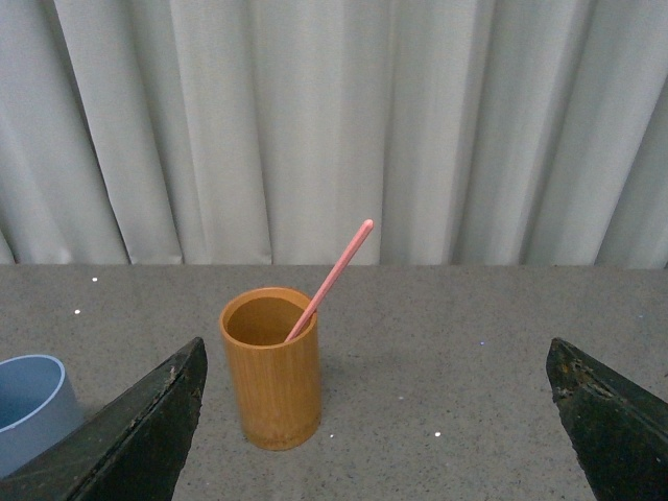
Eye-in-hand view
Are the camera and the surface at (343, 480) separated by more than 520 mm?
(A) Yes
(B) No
B

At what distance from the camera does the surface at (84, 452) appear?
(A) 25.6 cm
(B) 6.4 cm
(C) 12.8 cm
B

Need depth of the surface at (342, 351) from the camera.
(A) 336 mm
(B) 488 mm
B

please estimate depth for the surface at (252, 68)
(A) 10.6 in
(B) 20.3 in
B

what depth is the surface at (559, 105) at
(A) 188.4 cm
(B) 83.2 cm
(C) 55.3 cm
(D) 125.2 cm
C

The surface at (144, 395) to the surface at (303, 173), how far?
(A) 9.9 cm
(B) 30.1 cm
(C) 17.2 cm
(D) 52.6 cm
D

